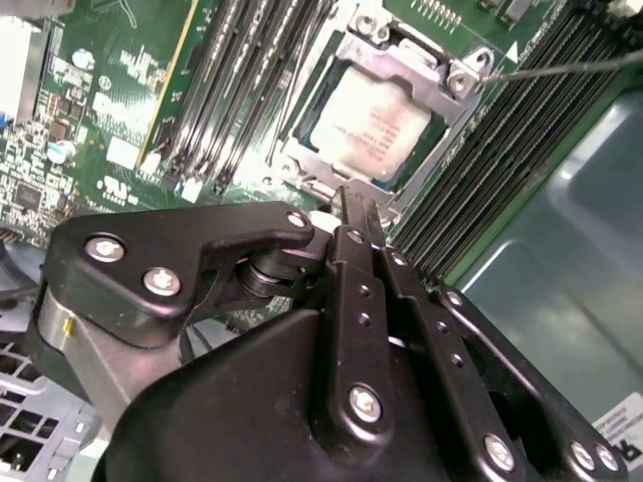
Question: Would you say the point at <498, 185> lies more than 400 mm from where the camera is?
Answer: Nope.

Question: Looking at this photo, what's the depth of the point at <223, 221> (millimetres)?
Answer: I'd estimate 100 mm.

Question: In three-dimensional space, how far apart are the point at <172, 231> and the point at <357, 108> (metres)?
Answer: My estimate is 0.112 m.

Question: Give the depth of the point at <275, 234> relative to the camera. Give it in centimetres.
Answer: It's roughly 10.8 cm from the lens.

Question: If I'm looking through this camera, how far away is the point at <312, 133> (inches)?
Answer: The camera is 7.0 in from the point at <312, 133>.

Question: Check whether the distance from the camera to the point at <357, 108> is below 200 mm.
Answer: Yep.

